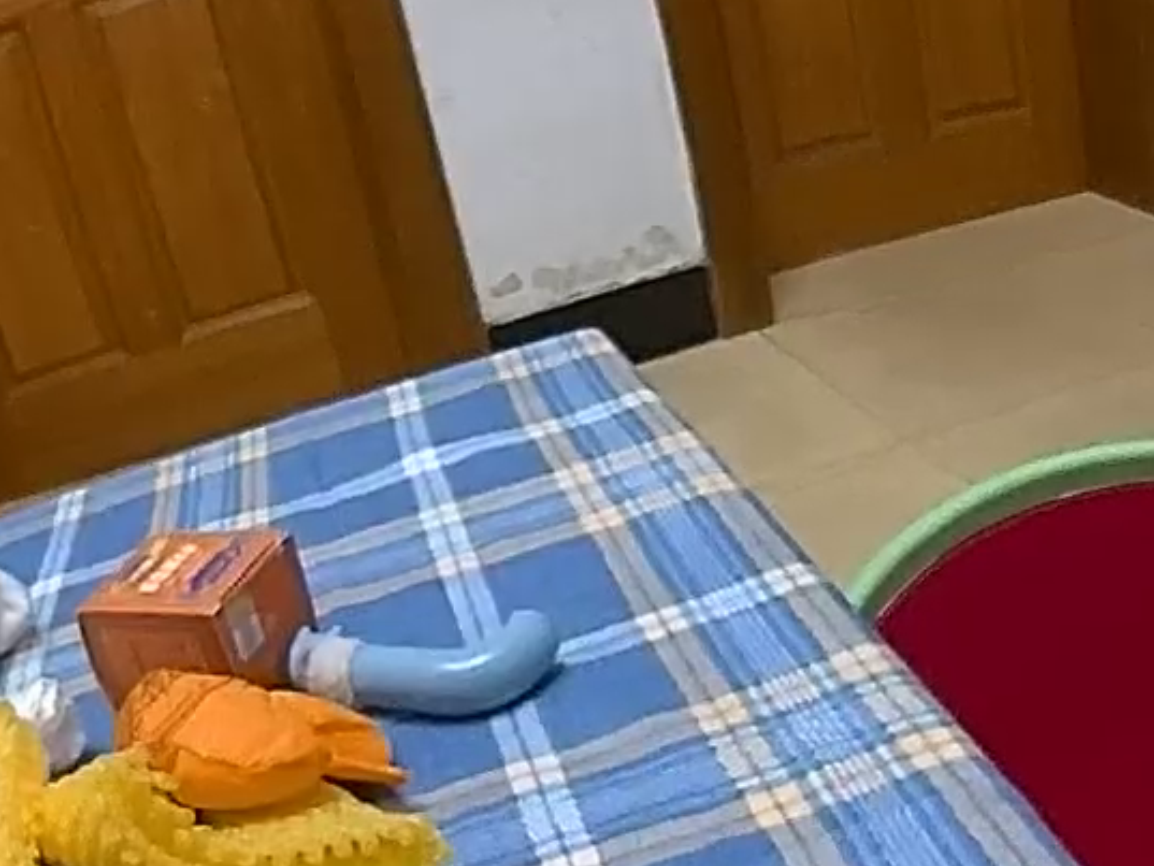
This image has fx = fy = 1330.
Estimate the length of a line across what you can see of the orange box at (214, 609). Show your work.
Actual size ~ 6.5 cm
Edges: (80, 627), (309, 598)
Size in the image = sqrt((309 - 80)**2 + (627 - 598)**2) = 231 px
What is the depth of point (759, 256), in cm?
200.7
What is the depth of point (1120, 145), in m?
2.220
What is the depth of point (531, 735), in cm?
33.5
